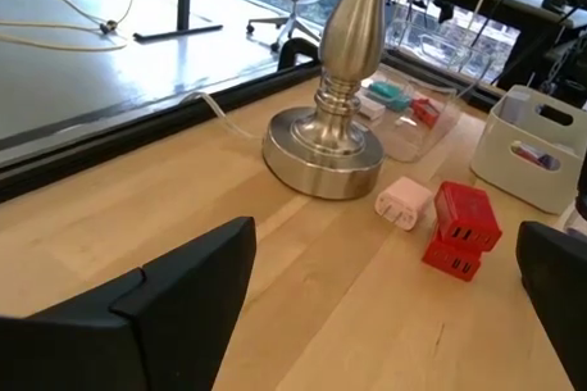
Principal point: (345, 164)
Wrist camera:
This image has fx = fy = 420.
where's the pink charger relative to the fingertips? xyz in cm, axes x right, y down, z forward [4.4, 1.4, 28.5]
